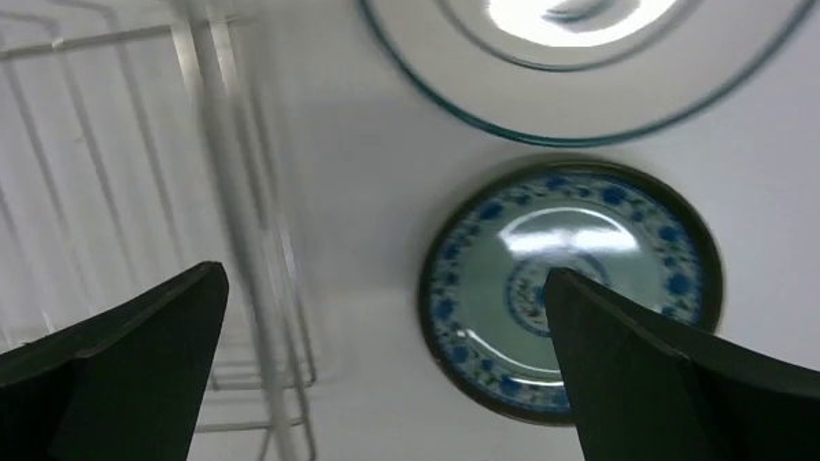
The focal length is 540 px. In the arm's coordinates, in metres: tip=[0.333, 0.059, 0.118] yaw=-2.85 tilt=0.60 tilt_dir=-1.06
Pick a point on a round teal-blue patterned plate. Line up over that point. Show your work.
Round teal-blue patterned plate: pixel (605, 221)
Where the gripper would land: (419, 174)
Error right in the image ≈ 0.094 m
Error up in the image ≈ -0.021 m
Image right, in the arm's axes = (cos(yaw), sin(yaw)) = (cos(-2.85), sin(-2.85)) = (-0.958, -0.287)
Image up, in the arm's axes = (-sin(yaw), cos(yaw)) = (0.287, -0.958)
Move = error right * image right + error up * image up = 0.094 * (-0.958, -0.287) + (-0.021) * (0.287, -0.958) = (-0.096, -0.007) m
Target = tip + move = (0.333, 0.059) + (-0.096, -0.007) = (0.237, 0.052) m
Distance to move = sqrt((-0.096)^2 + (-0.007)^2) = 0.096 m
Lined up to begin with (within 0.02 m)? 0.096 >= 0.02, so no
